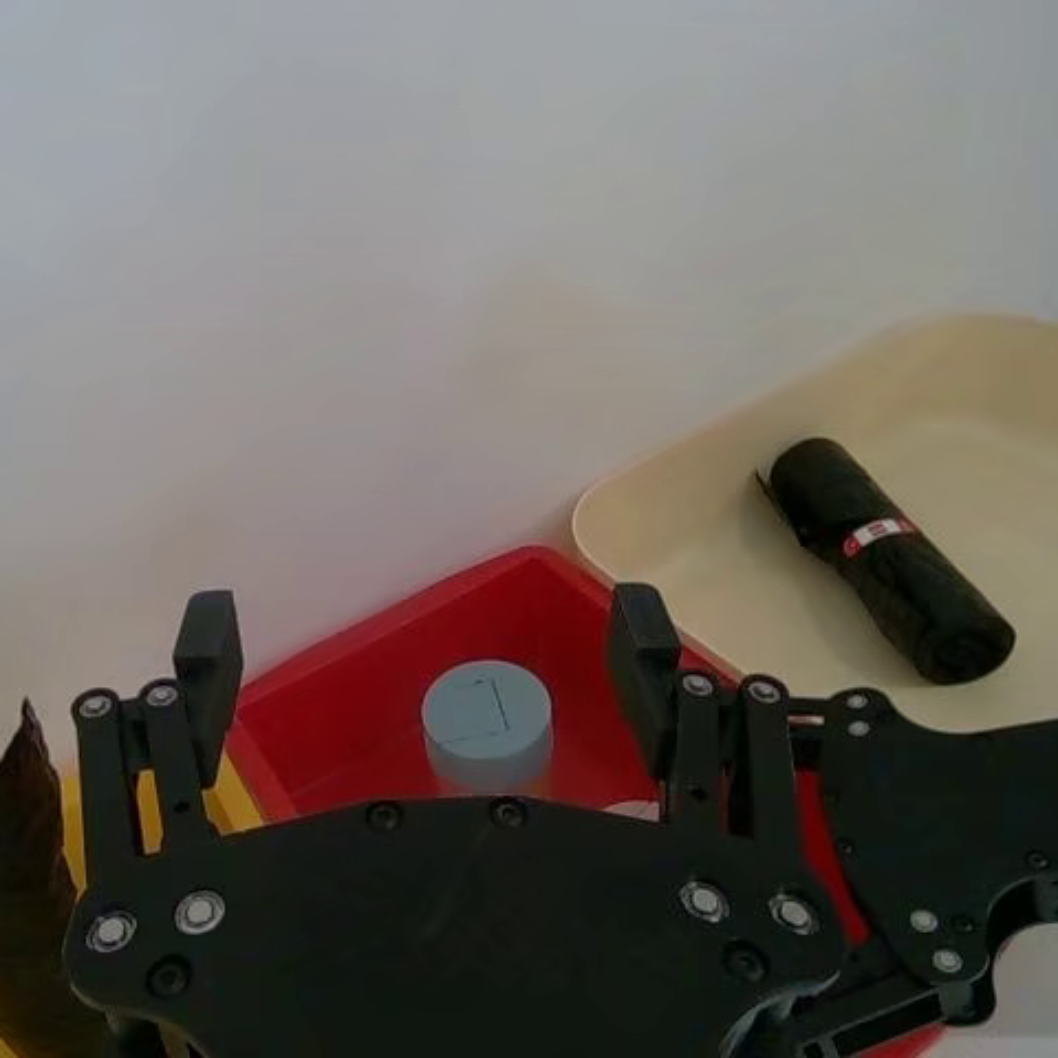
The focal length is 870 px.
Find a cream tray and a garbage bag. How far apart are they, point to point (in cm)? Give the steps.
Cream tray: at (1019, 375), depth: about 53.2 cm
Garbage bag: at (884, 558), depth: about 43.5 cm
Difference in the image plane: about 17.7 cm
Depth difference = 53.2 - 43.5 = 9.7 cm
Distance = sqrt(difference in the image plane^2 + depth difference^2) = sqrt(17.7^2 + 9.7^2) = 20.2 cm
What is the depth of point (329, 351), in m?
0.350
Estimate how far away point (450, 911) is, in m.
0.098
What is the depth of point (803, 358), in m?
0.500
